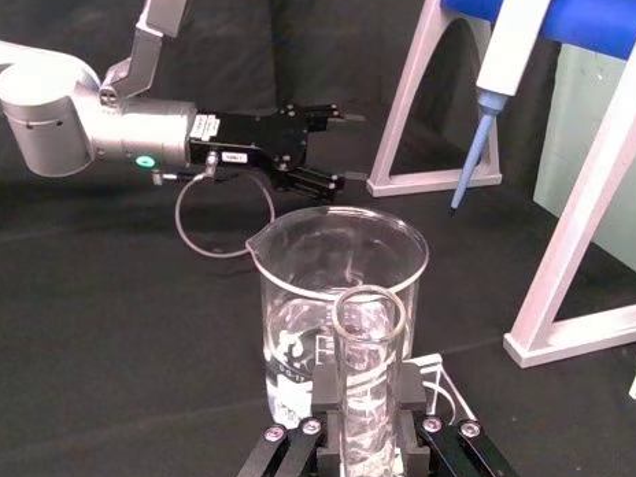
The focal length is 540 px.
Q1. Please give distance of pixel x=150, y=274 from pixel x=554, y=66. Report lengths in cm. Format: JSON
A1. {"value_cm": 73.8}

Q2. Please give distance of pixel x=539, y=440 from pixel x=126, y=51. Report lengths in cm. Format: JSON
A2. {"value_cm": 74.9}

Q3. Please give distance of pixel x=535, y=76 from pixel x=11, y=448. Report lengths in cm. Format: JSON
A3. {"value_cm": 88.2}

